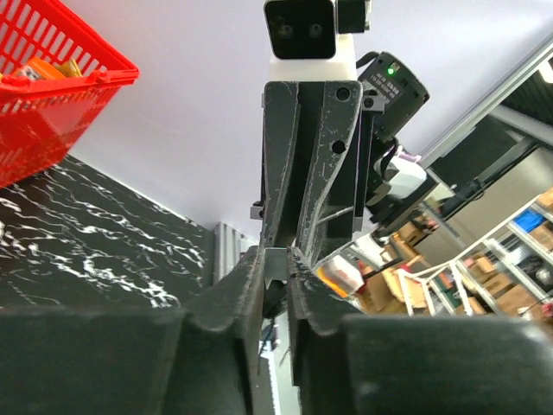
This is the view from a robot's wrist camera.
<question>Say the depth of the spot at pixel x=414, y=251. Give it in inches. A rough figure will do. Say it as you would aloud.</question>
<answer>One hundred fifty-eight inches.</answer>
<question>Say the depth of the spot at pixel x=440, y=51. Give it in inches. A rough figure will do. Say it as you would aloud.</question>
<answer>Twenty-nine inches.</answer>
<question>Say the depth of the spot at pixel x=102, y=235. Give it in inches. A rough figure will do. Say it as you would aloud.</question>
<answer>Twenty-three inches.</answer>
<question>Say the depth of the spot at pixel x=495, y=205. Give it in inches. A rough figure will do. Say it as you would aloud.</question>
<answer>One hundred fifty-five inches.</answer>
<question>Say the depth of the spot at pixel x=524, y=281. Give it in inches. A rough figure will do. Say it as you would aloud.</question>
<answer>One hundred twenty-seven inches.</answer>
<question>Say the depth of the spot at pixel x=301, y=183. Give it in inches. A rough figure will do. Say it as you would aloud.</question>
<answer>Eight inches.</answer>
